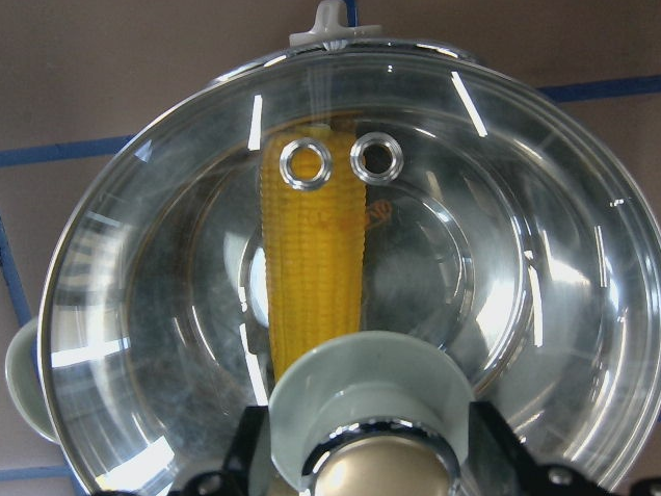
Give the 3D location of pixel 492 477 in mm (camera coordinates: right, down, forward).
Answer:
(45, 64, 133)

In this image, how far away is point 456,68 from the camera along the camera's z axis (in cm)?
16.2

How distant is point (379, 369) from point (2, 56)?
0.944 feet

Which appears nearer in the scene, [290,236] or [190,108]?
[190,108]

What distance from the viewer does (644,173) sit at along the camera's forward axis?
29.7 centimetres

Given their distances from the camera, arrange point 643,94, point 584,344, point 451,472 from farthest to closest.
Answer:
1. point 643,94
2. point 584,344
3. point 451,472

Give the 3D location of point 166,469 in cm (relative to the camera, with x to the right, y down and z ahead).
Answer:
(-7.2, 9.8, 21.4)

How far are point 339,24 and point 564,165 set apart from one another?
3.95 inches

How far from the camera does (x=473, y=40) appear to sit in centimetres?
27.5

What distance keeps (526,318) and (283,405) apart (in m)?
0.159

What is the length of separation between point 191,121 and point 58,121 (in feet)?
0.584

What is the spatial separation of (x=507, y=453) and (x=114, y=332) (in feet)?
0.507

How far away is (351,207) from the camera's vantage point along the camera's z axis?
214 mm

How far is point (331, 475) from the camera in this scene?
0.131 metres

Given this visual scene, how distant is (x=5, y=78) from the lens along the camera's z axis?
284 mm

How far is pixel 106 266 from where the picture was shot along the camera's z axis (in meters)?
0.182

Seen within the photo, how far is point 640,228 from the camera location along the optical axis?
172mm

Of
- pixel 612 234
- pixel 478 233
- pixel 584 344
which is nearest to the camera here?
pixel 612 234

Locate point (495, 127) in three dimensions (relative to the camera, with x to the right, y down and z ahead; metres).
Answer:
(0.061, -0.044, 0.176)

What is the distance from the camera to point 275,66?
160mm

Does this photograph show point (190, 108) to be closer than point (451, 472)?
No

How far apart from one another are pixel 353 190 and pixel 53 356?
0.135 metres

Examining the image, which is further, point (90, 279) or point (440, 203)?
point (440, 203)
